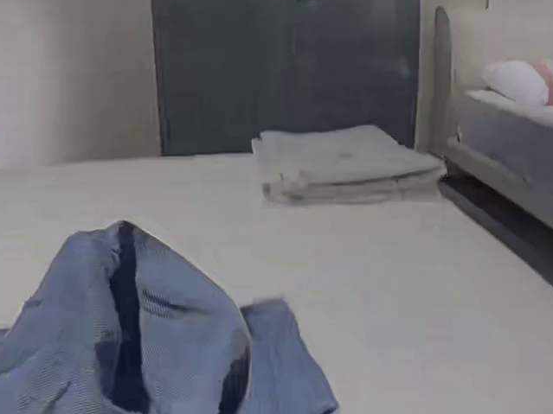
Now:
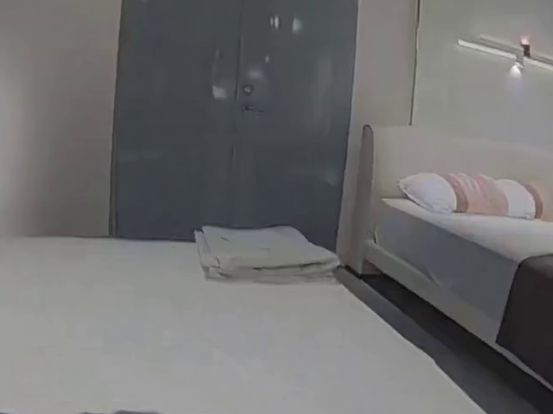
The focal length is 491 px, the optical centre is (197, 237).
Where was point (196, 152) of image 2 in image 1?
[250, 51]
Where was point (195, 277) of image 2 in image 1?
[254, 200]
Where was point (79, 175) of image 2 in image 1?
[122, 90]
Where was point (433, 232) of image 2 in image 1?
[527, 127]
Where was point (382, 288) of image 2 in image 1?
[476, 196]
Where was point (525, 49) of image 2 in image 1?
out of view
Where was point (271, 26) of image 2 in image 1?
out of view
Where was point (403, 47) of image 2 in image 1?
out of view
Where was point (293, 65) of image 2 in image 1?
out of view
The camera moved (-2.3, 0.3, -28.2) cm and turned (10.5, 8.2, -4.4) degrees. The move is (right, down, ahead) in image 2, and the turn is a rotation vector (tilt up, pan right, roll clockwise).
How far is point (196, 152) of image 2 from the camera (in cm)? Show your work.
In image 1: (250, 51)
Lens distortion: too large to triangulate
Depth by eye ≈ 288.3 cm
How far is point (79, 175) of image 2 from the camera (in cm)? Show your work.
In image 1: (122, 90)
Lens distortion: too large to triangulate
Depth by eye ≈ 283.6 cm
